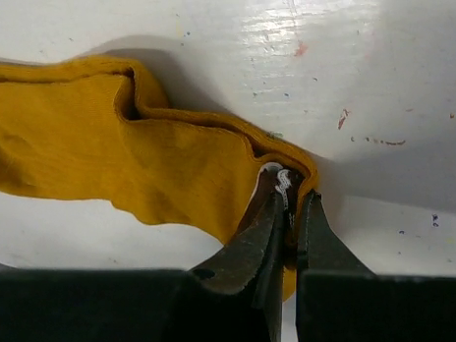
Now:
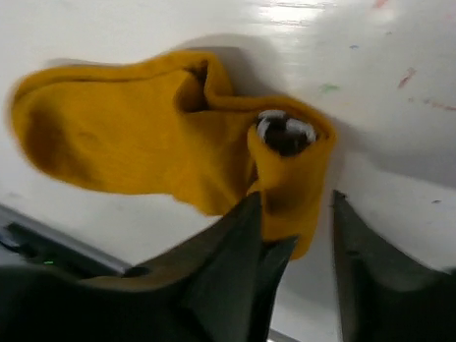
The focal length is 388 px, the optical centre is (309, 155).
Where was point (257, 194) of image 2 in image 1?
moved
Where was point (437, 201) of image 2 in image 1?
[403, 232]
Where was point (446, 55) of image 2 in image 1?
[374, 94]
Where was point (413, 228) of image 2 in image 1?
[386, 258]
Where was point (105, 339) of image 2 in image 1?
on the gripper
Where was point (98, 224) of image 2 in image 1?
hidden
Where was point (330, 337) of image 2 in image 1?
out of view
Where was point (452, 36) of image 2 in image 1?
[375, 76]
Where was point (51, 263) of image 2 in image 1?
hidden
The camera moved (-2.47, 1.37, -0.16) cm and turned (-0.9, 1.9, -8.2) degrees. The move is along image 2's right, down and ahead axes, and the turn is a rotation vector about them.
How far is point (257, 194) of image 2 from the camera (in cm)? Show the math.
Same point in image 1: it moved, so can't triangulate
Depth ≈ 15.3 cm
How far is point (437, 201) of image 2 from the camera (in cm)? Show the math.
Same point in image 1: (403, 232)
Lens distortion: small
With the camera's turn undone = (403, 232) rotated by (0.9, -1.9, 8.2) degrees = (378, 237)
Shift in x = 378 − 437 = -59 px
Pixels from centre = 378 − 309 = 69 px
Depth = (focal length × move right − pixels from centre × move ahead) / shift = (388 × (-2.47) − 69 × (-0.16)) / (-59) = (-958.36 − (-11.04)) / (-59) = -947.32 / (-59) = 16.1 cm
